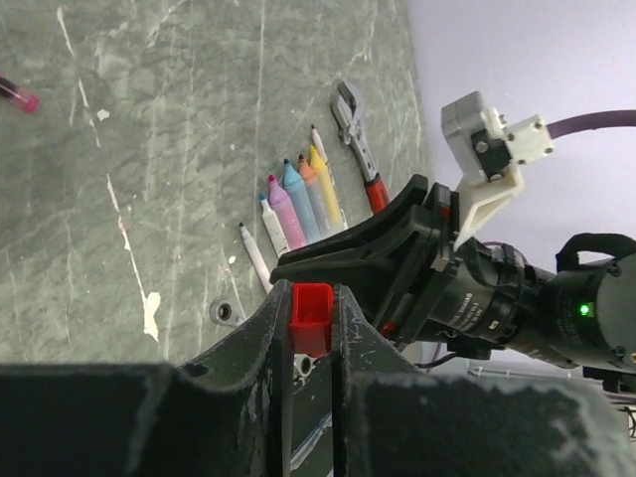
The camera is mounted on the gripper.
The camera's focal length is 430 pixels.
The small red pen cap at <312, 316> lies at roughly 121 mm from the camera.
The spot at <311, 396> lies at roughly 431 mm from the camera.
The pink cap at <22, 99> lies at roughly 233 mm from the camera.
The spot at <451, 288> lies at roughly 251 mm from the camera.
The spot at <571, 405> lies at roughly 32 mm from the camera.
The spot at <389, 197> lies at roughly 576 mm from the camera.
